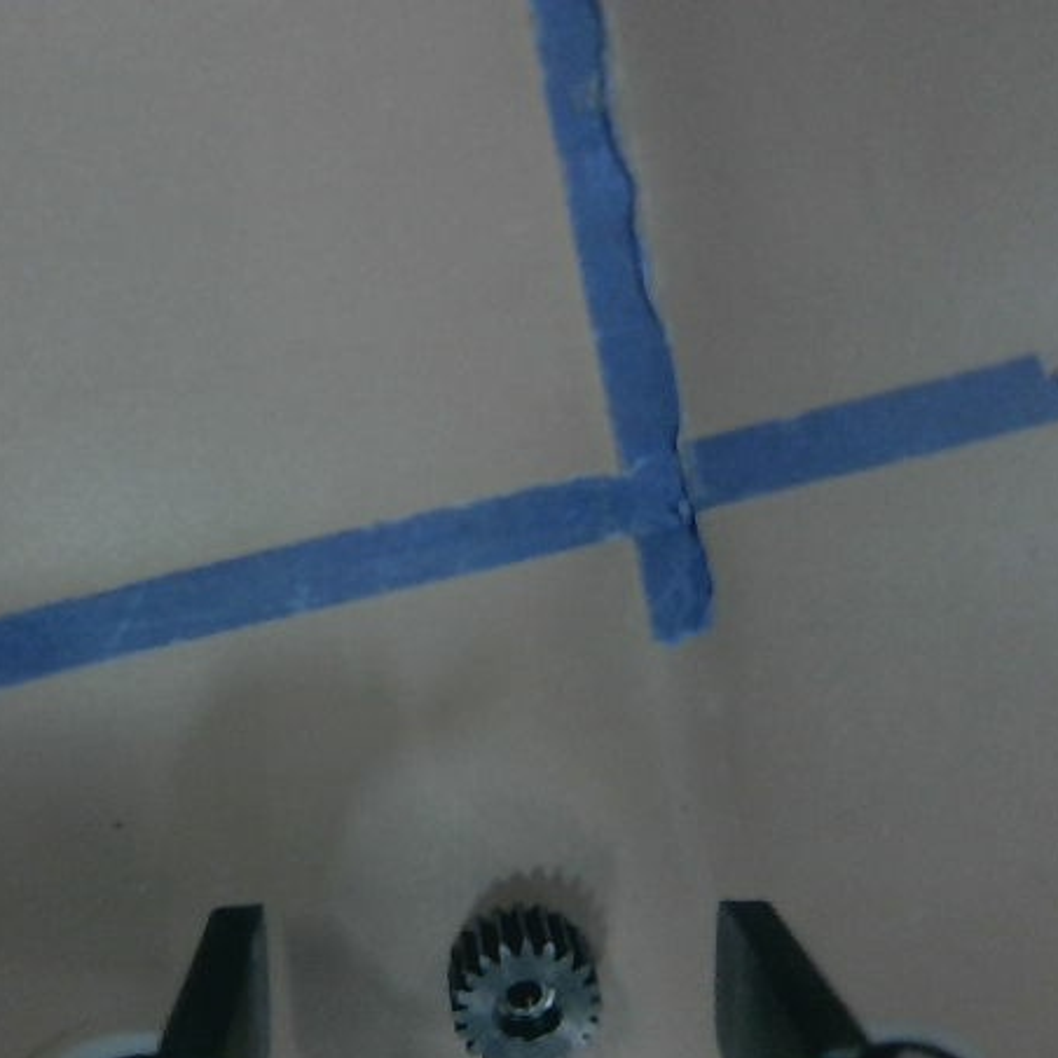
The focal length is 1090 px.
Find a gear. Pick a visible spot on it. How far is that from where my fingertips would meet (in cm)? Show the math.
Where the fingertips would meet: at (488, 955), depth ≈ 16.0 cm
Gear: at (525, 988), depth ≈ 16.1 cm
Ahead = object depth - fingertip depth = 16.1 - 16.0 = 0.1 cm
Right of the fingertips ≈ 0.6 cm
Down from the fingertips ≈ 0.5 cm
Total distance = √(ahead² + right² + down²) = √(0.1² + 0.6² + 0.5²) = 0.8 cm
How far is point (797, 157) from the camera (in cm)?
14.3
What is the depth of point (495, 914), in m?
0.16
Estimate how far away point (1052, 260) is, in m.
0.15
